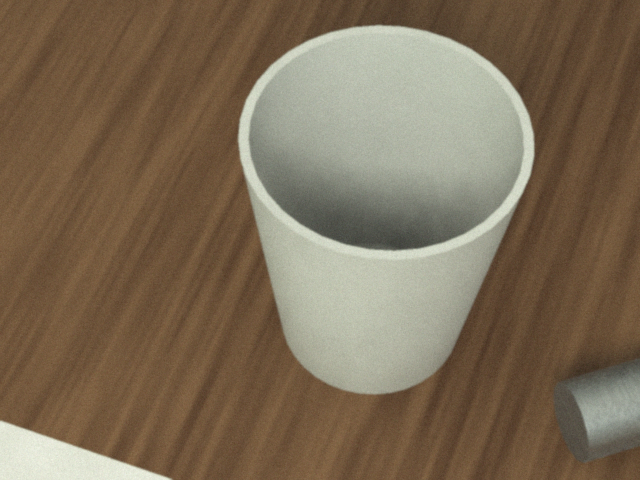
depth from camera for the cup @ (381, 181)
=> Around 574 millimetres.
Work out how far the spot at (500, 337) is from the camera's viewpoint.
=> Around 581 millimetres.
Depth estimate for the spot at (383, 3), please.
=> Around 667 millimetres.
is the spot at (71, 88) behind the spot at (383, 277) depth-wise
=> Yes.
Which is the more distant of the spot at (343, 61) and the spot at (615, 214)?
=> The spot at (615, 214).
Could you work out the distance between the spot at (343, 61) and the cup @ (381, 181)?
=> Around 57 millimetres.
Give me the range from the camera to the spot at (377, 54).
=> Around 532 millimetres.
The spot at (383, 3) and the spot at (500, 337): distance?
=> Around 157 millimetres.
